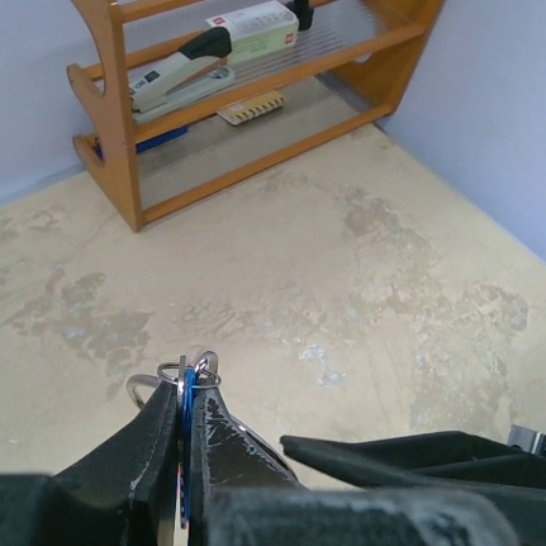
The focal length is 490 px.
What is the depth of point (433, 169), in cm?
79.7
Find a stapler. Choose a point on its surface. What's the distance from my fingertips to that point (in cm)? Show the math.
Where the fingertips would meet: pixel (189, 388), depth ~ 14.8 cm
Stapler: pixel (175, 82), depth ~ 55.7 cm
Forward = object depth - fingertip depth = 55.7 - 14.8 = 40.9 cm
Right of the fingertips ~ -3.9 cm
Down from the fingertips ~ -27.8 cm
Total distance = sqrt(forward**2 + right**2 + down**2) = sqrt(40.9**2 + (-3.9)**2 + (-27.8)**2) = 49.6 cm
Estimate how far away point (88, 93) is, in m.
0.568
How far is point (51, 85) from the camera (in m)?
0.648
